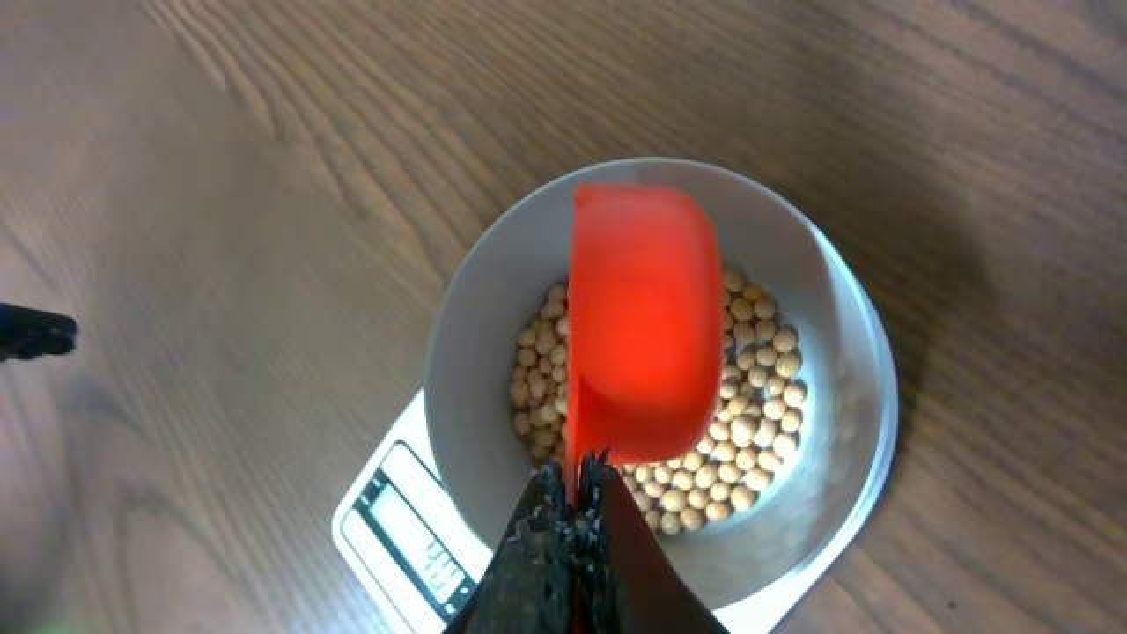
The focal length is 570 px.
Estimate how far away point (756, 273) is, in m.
0.17
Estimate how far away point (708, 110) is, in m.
0.24
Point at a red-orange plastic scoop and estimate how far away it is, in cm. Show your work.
Position in the image: (643, 284)
Endpoints: (642, 460), (648, 187)
Size in pixels = sqrt((648 - 642)^2 + (460 - 187)^2) = 273 px
Real size ≈ 5.5 cm
Depth = focal length * real size / size in pixels = 570 * 5.5 / 273 = 11.5 cm
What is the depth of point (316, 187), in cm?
31.6
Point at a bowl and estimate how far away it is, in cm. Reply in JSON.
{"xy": [765, 545], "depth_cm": 14.5}
